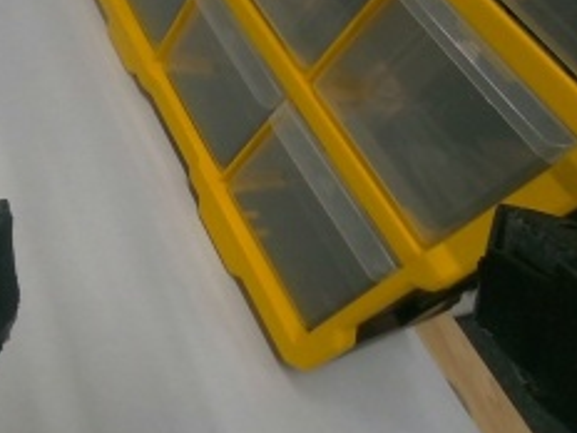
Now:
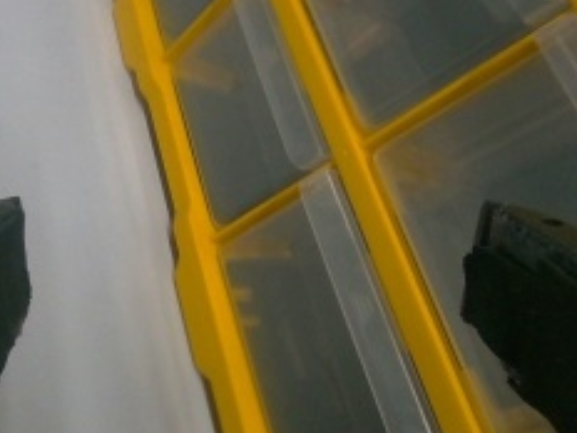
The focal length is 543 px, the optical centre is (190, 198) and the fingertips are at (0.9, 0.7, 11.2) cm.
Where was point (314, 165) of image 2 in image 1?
[277, 103]
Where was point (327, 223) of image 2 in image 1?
[293, 139]
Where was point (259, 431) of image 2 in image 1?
[283, 302]
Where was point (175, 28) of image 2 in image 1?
[158, 34]
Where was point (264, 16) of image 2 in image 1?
[221, 8]
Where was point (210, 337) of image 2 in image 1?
[234, 248]
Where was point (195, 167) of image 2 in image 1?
[196, 133]
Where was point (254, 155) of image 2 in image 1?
[240, 115]
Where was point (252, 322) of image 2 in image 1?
[263, 232]
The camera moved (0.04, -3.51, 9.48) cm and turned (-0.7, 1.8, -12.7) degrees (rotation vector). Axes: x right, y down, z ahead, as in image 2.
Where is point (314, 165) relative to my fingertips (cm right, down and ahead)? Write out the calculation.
Same point in image 1: (277, 103)
Lens distortion: small
With the camera's turn undone = (277, 103) rotated by (0.7, -1.8, 12.7) degrees = (279, 116)
Disparity in y = 116 − 165 = -49 px
Pixels from centre = 116 − 198 = -82 px
Depth = (focal length × move down − pixels from centre × move ahead) / disparity = (543 × (-3.51) − (-82) × 9.48) / (-49) = (-1905.93 − (-777.36)) / (-49) = -1128.57 / (-49) = 23.0 cm
Right of the camera = (x − centre x) × depth / focal length = (314 − 190) × 23.0 / 543 = 5.3 cm
Down from the camera = (y − centre y) × depth / focal length = (165 − 198) × 23.0 / 543 = -1.4 cm
From the fingertips = (right, down, depth) − fingertips = (5.3, -1.4, 23.0) − (0.9, 0.7, 11.2) = (4.4, -2.1, 11.8) cm
Between the fingers? no
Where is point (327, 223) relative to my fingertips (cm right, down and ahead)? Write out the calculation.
Same point in image 1: (293, 139)
Lens distortion: small
With the camera's turn undone = (293, 139) rotated by (0.7, -1.8, 12.7) degrees = (287, 155)
Disparity in y = 155 − 223 = -68 px
Pixels from centre = 155 − 198 = -43 px
Depth = (focal length × move down − pixels from centre × move ahead) / disparity = (543 × (-3.51) − (-43) × 9.48) / (-68) = (-1905.93 − (-407.64)) / (-68) = -1498.29 / (-68) = 22.0 cm
Right of the camera = (x − centre x) × depth / focal length = (327 − 190) × 22.0 / 543 = 5.6 cm
Down from the camera = (y − centre y) × depth / focal length = (223 − 198) × 22.0 / 543 = 1.0 cm
From the fingertips = (right, down, depth) − fingertips = (5.6, 1.0, 22.0) − (0.9, 0.7, 11.2) = (4.7, 0.3, 10.8) cm
Between the fingers? no
